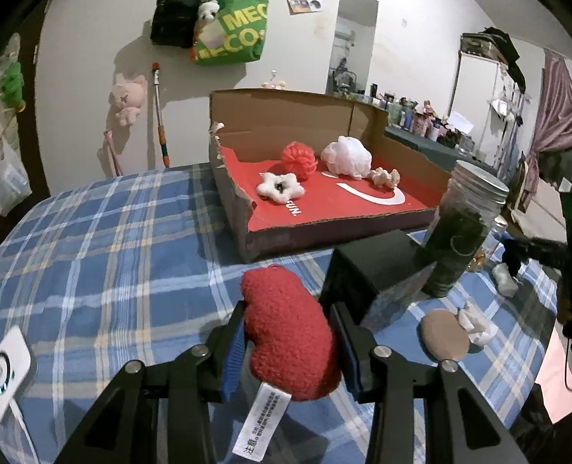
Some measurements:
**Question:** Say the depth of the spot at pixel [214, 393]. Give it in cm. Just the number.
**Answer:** 5.7

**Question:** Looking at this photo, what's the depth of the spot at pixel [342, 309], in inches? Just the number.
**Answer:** 4.0

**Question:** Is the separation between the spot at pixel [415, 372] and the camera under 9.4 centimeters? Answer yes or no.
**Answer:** Yes.

